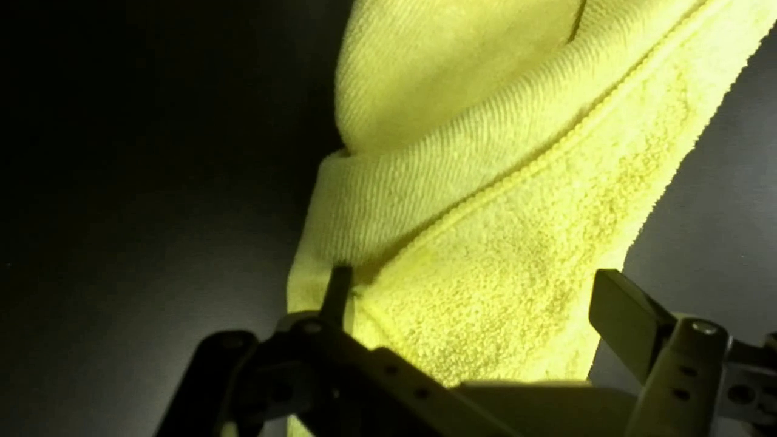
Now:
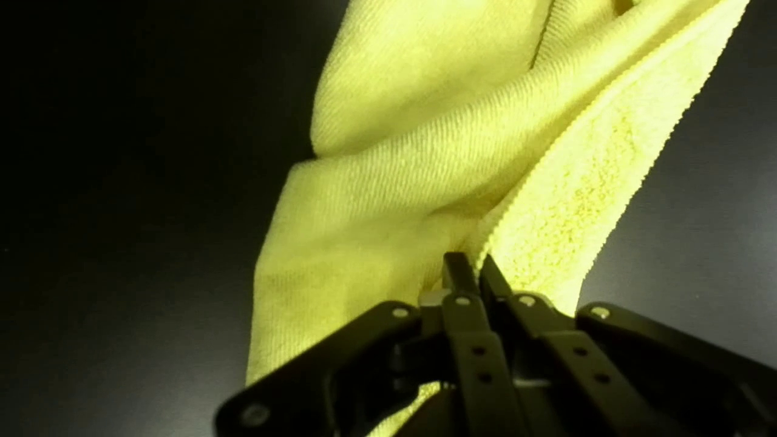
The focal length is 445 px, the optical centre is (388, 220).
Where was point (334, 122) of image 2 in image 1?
[362, 105]
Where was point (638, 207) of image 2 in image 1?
[691, 168]
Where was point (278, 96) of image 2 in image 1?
[294, 71]
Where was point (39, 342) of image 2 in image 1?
[65, 354]
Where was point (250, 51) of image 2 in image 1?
[257, 20]
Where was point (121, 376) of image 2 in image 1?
[155, 380]
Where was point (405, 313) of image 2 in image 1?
on the gripper
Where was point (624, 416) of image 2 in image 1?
on the gripper
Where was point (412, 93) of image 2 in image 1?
[448, 60]
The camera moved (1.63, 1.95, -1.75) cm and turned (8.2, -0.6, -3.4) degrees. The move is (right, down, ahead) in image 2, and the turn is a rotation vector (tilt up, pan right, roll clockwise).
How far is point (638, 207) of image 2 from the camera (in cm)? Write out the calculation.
Match in image 1: (691, 168)
Lens distortion: small
Without the rotation = (691, 168) rotated by (-8.2, 0.6, 3.4) degrees = (697, 250)
Parallax in x = 697 - 638 = 59 px
Pixels from centre = 697 - 388 = 309 px
Depth = (focal length * move right - pixels from centre * move ahead) / parallax = (445 * 1.63 - 309 * (-1.75)) / 59 = (725.35 - (-540.75)) / 59 = 1266.1 / 59 = 21.5 cm
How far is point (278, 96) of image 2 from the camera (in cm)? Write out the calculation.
Match in image 1: (294, 71)
Lens distortion: small
Without the rotation = (294, 71) rotated by (-8.2, 0.6, 3.4) degrees = (309, 134)
Parallax in y = 134 - 96 = 38 px
Pixels from centre = 134 - 220 = -86 px
Depth = (focal length * move down - pixels from centre * move ahead) / parallax = (445 * 1.95 - (-86) * (-1.75)) / 38 = (867.75 - 150.5) / 38 = 717.25 / 38 = 18.9 cm
